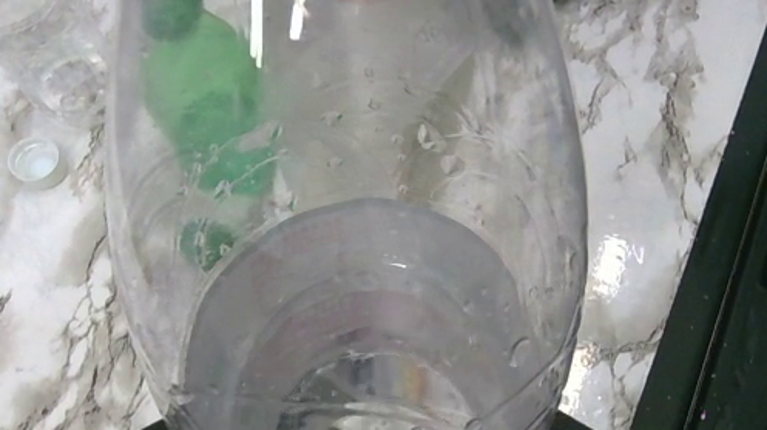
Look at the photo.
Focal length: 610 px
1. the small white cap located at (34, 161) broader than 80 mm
No
